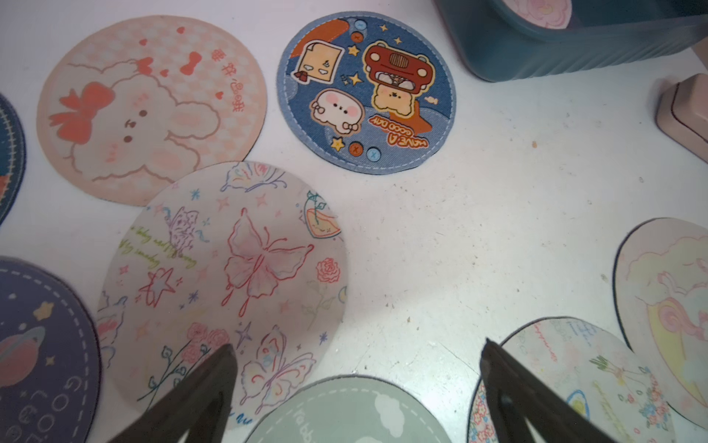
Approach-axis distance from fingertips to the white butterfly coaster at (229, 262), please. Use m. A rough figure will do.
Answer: 0.10 m
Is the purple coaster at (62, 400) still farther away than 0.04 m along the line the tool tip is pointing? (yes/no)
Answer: No
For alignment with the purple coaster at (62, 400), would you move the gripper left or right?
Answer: Left
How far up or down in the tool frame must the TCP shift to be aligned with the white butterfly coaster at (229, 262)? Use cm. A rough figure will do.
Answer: 3 cm down
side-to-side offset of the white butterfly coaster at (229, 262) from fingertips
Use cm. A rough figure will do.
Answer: 10 cm to the left
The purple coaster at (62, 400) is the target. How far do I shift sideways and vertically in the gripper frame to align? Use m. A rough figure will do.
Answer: 0.19 m to the left, 0.08 m down
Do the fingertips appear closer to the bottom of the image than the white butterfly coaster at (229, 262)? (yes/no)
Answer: Yes
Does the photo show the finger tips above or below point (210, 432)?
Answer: Above
